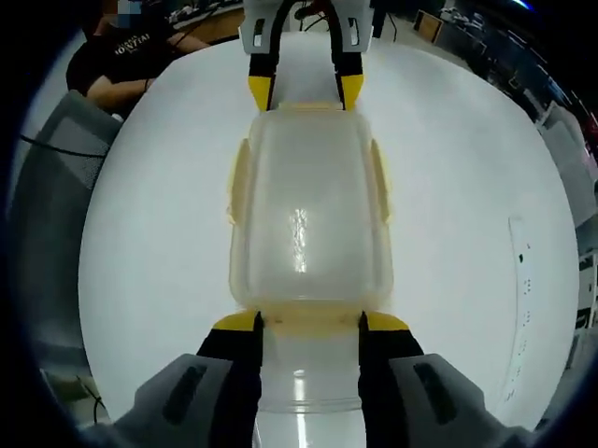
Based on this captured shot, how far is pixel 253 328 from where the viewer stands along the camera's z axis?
8.6 centimetres

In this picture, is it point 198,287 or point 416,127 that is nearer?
point 198,287

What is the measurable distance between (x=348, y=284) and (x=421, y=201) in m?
0.098

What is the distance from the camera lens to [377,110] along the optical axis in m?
0.183

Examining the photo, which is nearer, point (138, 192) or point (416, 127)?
point (138, 192)

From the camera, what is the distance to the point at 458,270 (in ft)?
0.430

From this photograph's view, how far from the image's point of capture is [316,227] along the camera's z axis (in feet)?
0.433

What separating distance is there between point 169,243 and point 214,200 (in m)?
0.056

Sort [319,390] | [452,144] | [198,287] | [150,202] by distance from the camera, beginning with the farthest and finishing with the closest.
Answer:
[452,144], [150,202], [198,287], [319,390]

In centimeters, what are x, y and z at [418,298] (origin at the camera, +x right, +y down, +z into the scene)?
(8.6, 5.5, 12.6)

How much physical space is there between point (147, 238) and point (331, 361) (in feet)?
0.614

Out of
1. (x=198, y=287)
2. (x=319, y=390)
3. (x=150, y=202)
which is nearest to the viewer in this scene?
(x=319, y=390)

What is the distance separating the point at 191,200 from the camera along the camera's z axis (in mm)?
151

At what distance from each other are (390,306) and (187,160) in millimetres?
223

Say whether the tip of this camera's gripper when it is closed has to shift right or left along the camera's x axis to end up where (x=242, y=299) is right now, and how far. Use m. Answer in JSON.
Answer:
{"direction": "left", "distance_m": 0.054}

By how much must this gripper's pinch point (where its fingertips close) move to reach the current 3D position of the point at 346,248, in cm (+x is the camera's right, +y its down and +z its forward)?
(1.6, -4.1, 0.0)

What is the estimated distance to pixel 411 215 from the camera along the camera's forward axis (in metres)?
0.146

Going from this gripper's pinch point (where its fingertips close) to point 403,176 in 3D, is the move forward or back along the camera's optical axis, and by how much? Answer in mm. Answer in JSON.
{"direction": "forward", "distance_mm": 29}

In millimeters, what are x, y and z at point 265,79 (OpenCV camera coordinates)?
(-34, -127, 134)

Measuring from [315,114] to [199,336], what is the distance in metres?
0.217

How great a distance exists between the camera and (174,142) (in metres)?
0.174

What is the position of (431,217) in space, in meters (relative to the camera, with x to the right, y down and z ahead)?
(0.108, -0.007, 0.145)

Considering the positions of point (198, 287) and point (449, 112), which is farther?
point (449, 112)

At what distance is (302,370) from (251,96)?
27.3 centimetres

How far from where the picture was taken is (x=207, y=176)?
15.8 cm

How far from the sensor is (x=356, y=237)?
13.0cm

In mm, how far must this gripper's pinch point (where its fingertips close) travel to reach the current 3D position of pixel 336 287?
20
